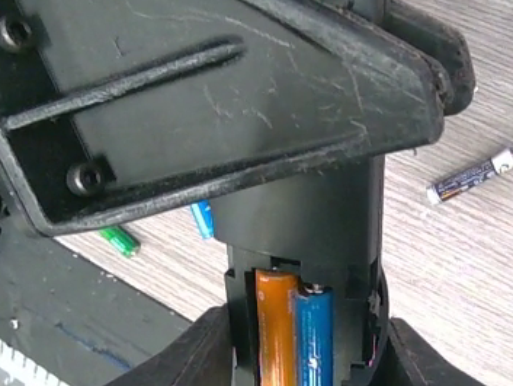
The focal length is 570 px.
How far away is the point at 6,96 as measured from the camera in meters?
0.115

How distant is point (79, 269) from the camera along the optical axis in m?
0.384

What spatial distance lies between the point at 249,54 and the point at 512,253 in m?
0.206

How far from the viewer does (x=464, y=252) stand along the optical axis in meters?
0.269

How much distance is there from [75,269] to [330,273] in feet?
0.969

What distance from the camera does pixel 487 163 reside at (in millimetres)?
255

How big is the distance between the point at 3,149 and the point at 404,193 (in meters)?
0.202

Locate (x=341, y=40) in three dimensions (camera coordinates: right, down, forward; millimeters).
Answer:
(14, -24, 93)

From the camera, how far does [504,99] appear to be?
0.247 m

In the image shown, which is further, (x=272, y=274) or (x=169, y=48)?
(x=272, y=274)

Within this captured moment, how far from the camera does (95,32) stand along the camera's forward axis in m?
0.114

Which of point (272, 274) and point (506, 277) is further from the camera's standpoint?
point (506, 277)

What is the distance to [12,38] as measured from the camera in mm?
115

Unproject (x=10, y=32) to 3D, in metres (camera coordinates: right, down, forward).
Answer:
(-0.046, -0.030, 0.116)

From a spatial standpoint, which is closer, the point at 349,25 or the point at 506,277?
the point at 349,25

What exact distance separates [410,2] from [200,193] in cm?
18.9

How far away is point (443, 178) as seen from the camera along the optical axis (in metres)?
0.266
